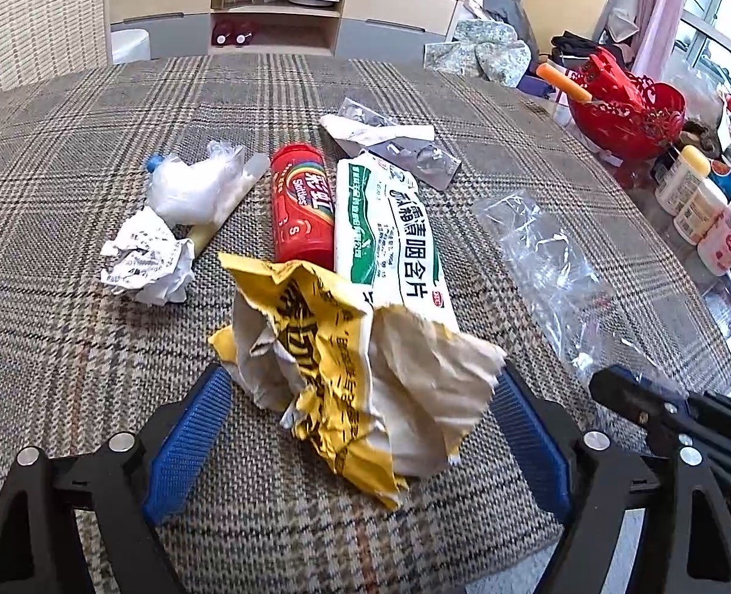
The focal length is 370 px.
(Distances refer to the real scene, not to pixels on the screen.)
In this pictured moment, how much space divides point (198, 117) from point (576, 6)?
6.186ft

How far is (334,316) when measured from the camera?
10.3 centimetres

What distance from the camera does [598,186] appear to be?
0.348 metres

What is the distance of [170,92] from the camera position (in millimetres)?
290

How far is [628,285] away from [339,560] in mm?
286

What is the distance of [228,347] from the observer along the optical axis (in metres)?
0.137

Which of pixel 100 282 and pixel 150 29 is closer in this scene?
pixel 100 282

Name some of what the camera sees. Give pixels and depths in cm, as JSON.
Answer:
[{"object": "yellow wrapper", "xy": [350, 367], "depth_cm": 10.3}, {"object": "red tube", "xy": [302, 208], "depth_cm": 18.2}]

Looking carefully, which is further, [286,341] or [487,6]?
[487,6]

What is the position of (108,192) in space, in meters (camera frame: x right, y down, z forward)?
(-0.173, -0.067, 0.197)

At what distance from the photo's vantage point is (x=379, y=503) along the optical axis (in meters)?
0.132

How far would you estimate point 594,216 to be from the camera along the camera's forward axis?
301 millimetres

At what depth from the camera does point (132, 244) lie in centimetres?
13.6

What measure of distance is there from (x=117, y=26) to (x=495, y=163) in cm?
148.1

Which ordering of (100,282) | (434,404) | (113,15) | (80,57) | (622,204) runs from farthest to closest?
1. (113,15)
2. (80,57)
3. (622,204)
4. (100,282)
5. (434,404)

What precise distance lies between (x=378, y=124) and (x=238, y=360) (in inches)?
8.73

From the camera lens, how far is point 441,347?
0.095 meters

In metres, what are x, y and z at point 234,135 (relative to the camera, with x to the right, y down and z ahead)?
(-0.104, -0.126, 0.259)
